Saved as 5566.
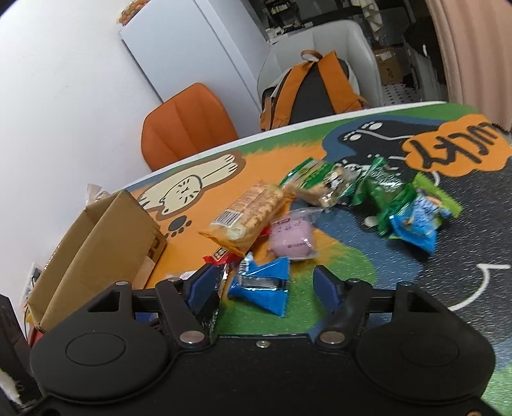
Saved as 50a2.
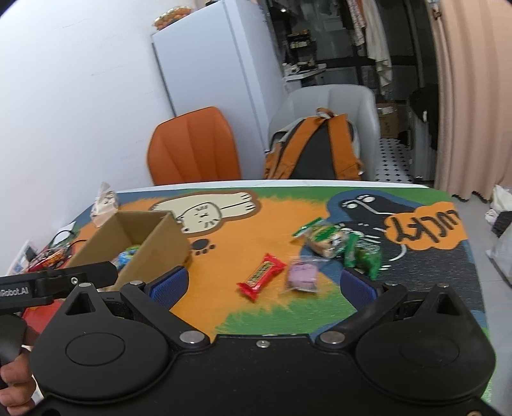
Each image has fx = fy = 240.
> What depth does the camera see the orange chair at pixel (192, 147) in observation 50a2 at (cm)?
Its depth is about 115.5 cm.
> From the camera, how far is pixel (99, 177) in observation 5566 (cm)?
The depth is 85.6 cm.
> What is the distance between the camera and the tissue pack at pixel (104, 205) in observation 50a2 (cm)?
About 60.2 cm.
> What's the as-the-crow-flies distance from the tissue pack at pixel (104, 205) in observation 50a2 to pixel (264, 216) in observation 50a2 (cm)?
Straight line: 49.9 cm.
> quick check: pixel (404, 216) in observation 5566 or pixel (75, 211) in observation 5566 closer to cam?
Pixel (404, 216) in observation 5566 is closest.
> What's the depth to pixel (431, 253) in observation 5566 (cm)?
Close to 14.0 cm.
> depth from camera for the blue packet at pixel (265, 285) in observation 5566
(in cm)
It's about 16.8 cm away.
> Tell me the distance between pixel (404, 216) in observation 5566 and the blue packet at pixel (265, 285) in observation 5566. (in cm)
My estimate is 11.4 cm.
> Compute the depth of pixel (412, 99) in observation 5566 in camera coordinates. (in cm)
Close to 168.0 cm.
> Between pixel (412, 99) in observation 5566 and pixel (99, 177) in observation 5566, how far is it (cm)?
roughly 237.8 cm
